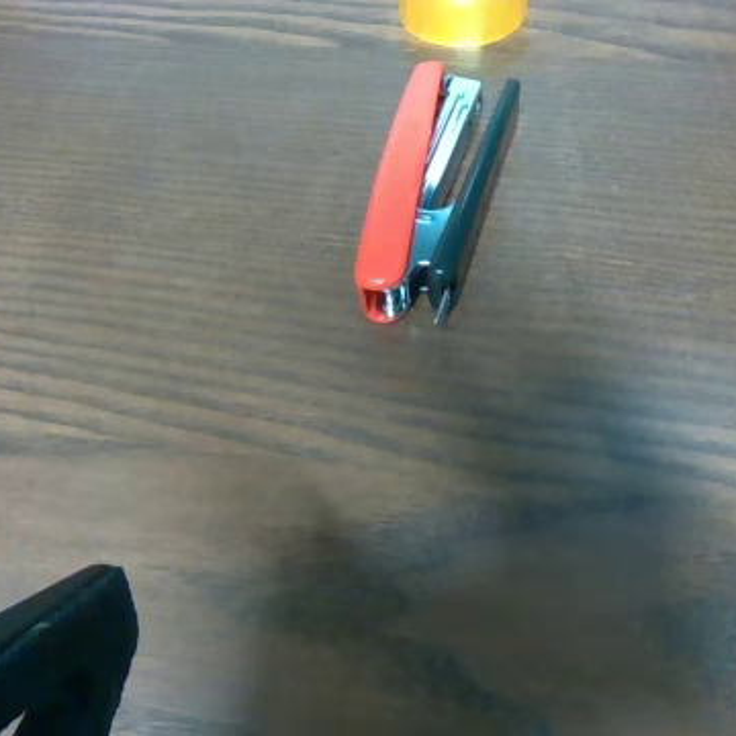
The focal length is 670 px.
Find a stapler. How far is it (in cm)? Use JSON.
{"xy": [420, 225], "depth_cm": 20.4}
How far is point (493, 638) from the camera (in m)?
0.165
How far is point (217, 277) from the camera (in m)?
0.222
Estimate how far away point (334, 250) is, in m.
0.225
